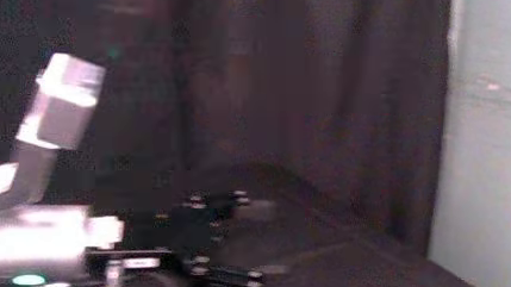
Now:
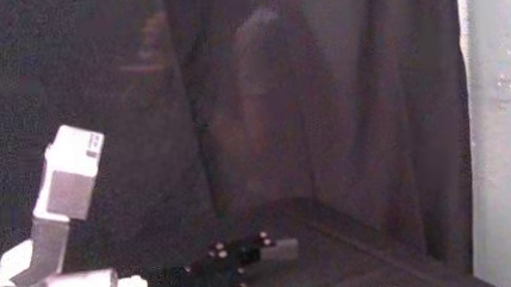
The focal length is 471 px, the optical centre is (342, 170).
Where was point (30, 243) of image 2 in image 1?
[13, 166]
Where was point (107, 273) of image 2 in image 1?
[83, 209]
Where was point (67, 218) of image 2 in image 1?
[55, 147]
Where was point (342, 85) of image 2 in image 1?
[329, 59]
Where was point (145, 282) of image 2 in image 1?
[121, 223]
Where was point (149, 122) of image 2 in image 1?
[130, 66]
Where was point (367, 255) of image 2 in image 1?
[333, 228]
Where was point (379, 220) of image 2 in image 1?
[346, 198]
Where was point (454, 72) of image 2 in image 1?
[440, 63]
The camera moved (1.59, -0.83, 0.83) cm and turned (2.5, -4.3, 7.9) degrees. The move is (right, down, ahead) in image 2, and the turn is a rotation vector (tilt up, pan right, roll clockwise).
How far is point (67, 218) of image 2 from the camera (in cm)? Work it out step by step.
Match in image 1: (55, 147)
Lens distortion: small
Without the rotation = (55, 147) rotated by (-2.5, 4.3, -7.9) degrees = (102, 204)
Disparity in x = 102 - 67 = 35 px
Pixels from centre = 102 - 342 = -240 px
Depth = (focal length * move right - pixels from centre * move ahead) / disparity = (471 * 1.59 - (-240) * 0.83) / 35 = (748.89 - (-199.2)) / 35 = 948.09 / 35 = 27.1 cm
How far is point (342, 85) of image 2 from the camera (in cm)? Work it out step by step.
Match in image 1: (329, 59)
Lens distortion: small
Without the rotation = (329, 59) rotated by (-2.5, 4.3, -7.9) degrees = (351, 81)
Disparity in x = 351 - 342 = 9 px, too small to triangulate
Depth: about 81.9 cm
